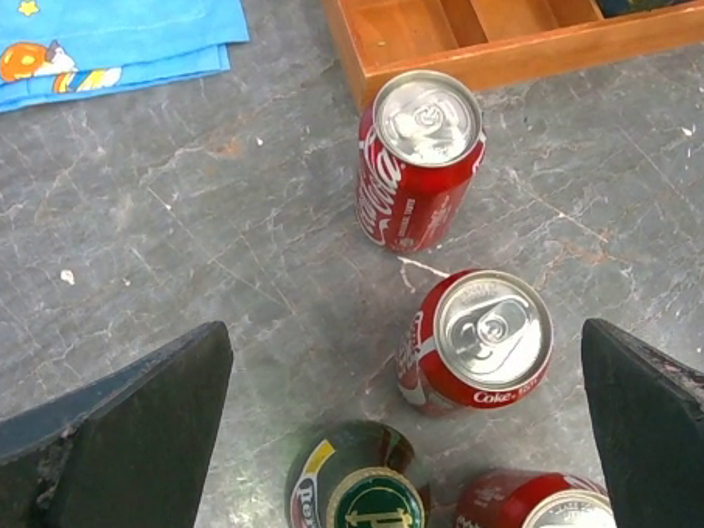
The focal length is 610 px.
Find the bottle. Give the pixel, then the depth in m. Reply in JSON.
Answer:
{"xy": [359, 511], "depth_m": 0.171}

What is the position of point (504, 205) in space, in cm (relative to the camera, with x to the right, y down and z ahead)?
(10.4, -4.0, 40.4)

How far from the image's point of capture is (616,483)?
0.119 meters

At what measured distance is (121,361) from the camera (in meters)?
0.366

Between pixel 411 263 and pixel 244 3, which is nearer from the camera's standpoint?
pixel 411 263

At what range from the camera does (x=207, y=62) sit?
1.394 feet

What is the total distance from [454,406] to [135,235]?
8.93 inches

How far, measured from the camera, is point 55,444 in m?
0.084

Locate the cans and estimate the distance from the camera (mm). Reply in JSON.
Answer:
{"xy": [423, 162], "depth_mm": 286}

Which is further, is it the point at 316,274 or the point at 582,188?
the point at 582,188

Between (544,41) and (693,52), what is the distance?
0.510ft

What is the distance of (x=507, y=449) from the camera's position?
0.357 metres

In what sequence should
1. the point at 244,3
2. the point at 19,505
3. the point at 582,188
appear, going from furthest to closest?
the point at 244,3
the point at 582,188
the point at 19,505

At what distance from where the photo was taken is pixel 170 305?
37.7 centimetres

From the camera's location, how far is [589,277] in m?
0.391

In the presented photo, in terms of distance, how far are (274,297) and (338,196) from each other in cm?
7.8

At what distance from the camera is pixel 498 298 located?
0.873 ft

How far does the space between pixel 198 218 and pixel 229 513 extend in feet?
0.579

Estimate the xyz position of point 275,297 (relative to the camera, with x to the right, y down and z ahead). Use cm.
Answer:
(-4.6, 2.0, 38.1)
